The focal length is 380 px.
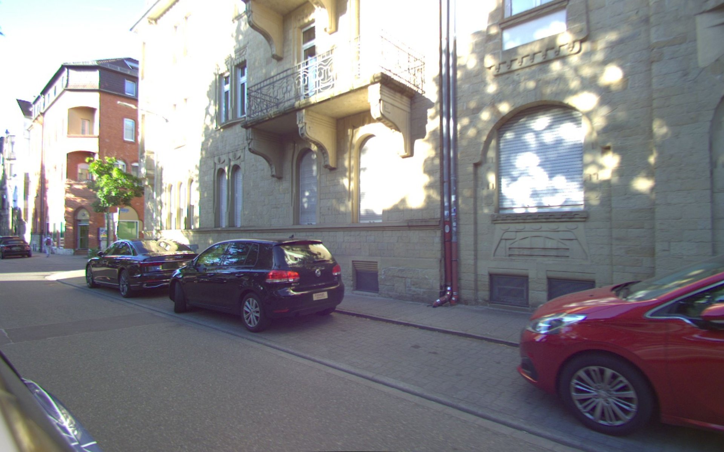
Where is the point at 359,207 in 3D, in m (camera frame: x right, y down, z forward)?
(0.08, -0.41, 9.36)

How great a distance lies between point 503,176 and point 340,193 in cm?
392

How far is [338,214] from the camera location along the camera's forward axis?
9528 mm

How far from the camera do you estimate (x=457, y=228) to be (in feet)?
24.9

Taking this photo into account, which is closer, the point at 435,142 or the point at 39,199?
the point at 435,142

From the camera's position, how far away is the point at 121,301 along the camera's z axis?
30.7 feet

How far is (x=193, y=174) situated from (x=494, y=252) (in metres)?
12.7

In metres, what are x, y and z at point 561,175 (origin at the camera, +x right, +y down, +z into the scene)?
(3.66, -0.85, 6.73)

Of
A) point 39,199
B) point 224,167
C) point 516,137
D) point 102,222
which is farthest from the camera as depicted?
point 39,199

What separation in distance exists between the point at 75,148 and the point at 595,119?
36.3 meters

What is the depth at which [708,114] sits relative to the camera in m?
5.05

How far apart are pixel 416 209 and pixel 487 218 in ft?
4.77

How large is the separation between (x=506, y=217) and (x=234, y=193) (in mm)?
9412

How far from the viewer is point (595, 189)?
612 cm

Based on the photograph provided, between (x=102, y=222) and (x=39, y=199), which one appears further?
(x=39, y=199)

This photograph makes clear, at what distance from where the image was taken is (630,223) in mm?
5797

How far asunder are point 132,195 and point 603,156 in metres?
28.5

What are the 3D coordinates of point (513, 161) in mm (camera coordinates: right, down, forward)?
(3031, -1186, 7269)

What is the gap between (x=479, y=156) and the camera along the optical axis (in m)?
7.44

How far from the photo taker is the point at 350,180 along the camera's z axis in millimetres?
9355

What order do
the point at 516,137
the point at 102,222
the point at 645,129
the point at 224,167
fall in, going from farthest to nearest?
the point at 102,222 → the point at 224,167 → the point at 516,137 → the point at 645,129

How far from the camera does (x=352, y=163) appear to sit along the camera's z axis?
30.7 feet
